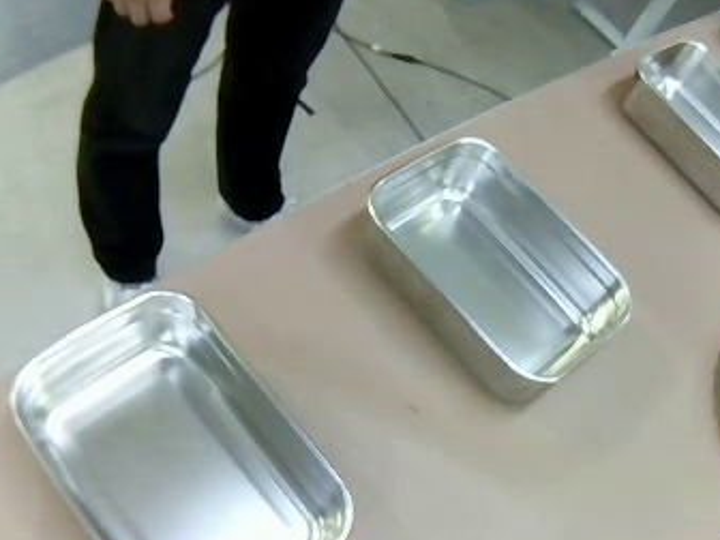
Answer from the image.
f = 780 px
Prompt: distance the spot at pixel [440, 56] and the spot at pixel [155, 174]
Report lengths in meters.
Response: 1.074 meters

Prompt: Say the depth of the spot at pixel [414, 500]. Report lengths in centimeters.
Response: 47.8 centimeters

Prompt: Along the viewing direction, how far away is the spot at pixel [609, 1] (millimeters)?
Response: 2362 millimeters

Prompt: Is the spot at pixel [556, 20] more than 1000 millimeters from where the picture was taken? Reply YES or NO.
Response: YES

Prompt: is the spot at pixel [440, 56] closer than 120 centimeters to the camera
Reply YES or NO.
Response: NO

